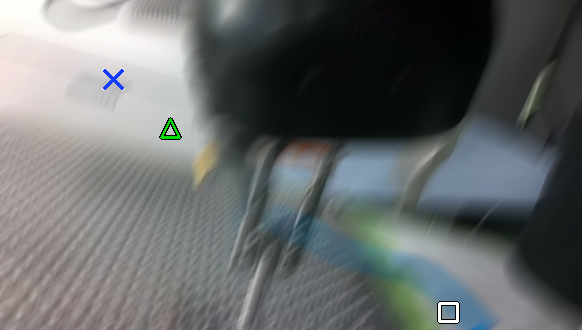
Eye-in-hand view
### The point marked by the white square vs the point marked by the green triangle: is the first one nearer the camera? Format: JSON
{"estimate": true}

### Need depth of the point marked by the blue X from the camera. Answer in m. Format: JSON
{"estimate_m": 1.011}

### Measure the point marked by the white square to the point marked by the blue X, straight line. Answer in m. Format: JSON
{"estimate_m": 0.912}

